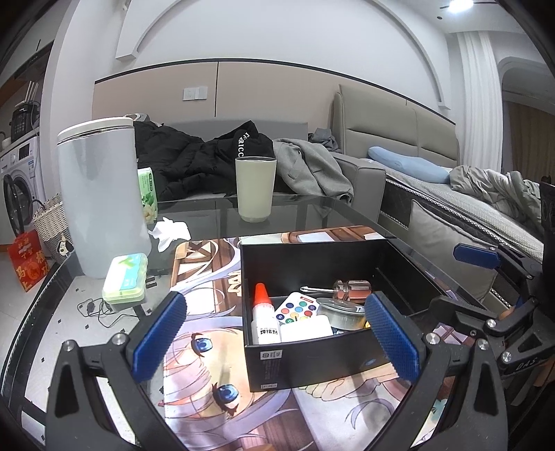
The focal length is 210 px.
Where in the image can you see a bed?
(468,187)

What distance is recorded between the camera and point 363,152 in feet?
4.643

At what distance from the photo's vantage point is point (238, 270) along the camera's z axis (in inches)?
11.21

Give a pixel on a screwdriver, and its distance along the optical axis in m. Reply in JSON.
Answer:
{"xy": [350, 289], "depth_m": 0.222}

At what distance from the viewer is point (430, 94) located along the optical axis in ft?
4.960

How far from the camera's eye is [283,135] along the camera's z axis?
1345 mm

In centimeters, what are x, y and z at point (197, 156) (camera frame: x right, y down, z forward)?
(-34.4, -32.2, 85.1)

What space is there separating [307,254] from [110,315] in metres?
0.244

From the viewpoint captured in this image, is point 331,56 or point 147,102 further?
point 331,56

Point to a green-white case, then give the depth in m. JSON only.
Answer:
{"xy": [127, 278], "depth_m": 0.192}

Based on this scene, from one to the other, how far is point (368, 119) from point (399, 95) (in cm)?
62.6

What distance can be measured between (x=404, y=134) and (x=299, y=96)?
0.980 metres

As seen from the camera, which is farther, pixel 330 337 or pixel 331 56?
pixel 331 56

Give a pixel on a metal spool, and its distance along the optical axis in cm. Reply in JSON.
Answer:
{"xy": [341, 312], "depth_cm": 17.0}

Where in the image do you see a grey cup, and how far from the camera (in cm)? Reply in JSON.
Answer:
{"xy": [256, 189], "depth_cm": 40.9}

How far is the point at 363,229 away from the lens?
1.408ft

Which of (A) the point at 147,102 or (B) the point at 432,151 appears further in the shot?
(B) the point at 432,151

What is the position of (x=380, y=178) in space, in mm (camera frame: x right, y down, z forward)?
(491, -247, 905)

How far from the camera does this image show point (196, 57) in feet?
3.427

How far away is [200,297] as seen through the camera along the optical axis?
232 mm

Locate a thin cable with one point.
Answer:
(97, 310)

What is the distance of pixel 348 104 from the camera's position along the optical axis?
1.309 meters

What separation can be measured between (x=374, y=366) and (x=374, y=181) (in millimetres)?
919
